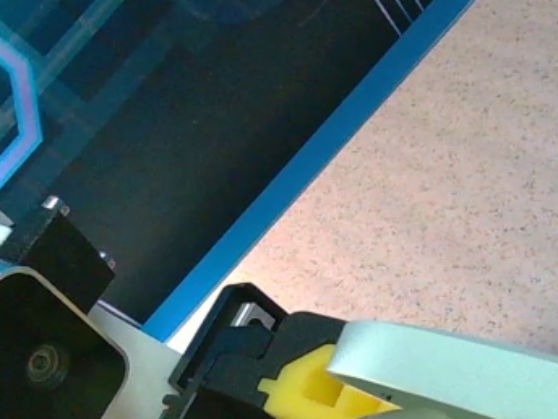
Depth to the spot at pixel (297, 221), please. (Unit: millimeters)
619 mm.
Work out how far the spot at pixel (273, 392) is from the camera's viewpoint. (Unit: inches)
5.4 in.
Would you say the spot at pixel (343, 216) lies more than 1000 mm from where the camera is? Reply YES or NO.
NO.
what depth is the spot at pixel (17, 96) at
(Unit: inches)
22.6 in.
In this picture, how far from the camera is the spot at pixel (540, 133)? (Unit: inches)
19.1 in.
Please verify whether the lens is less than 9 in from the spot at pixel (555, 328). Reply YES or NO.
NO.
